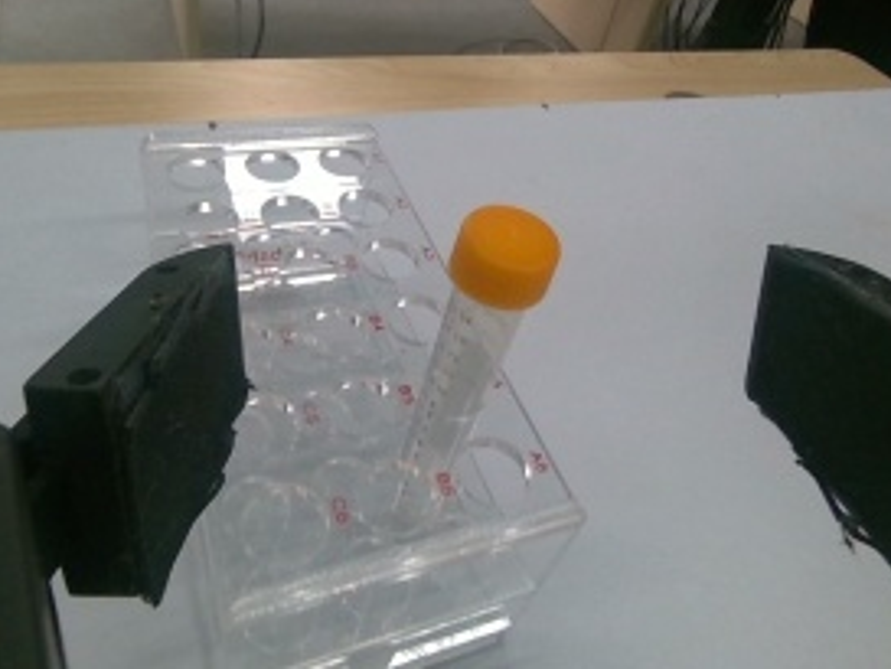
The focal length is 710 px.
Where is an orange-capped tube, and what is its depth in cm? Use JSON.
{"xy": [504, 262], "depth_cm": 13.7}
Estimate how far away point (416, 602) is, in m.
0.17
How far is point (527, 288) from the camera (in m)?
0.14
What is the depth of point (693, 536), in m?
0.24
